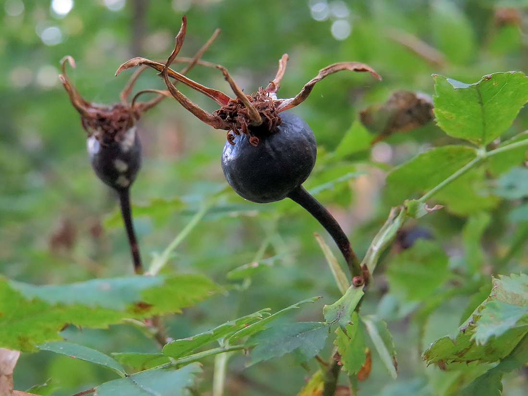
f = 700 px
Width across the shiny black fruit at [270, 160], please. Give it in mm. Tell me briefly.
roughly 12 mm
Width of the curved dark stem at [329, 226] please. Give it in mm. Answer in a sentence.
I'd estimate 2 mm.
What is the real-world size of the curved dark stem at [329, 226] at its longest? Give it in mm. Tell me briefly.
About 14 mm, I think.
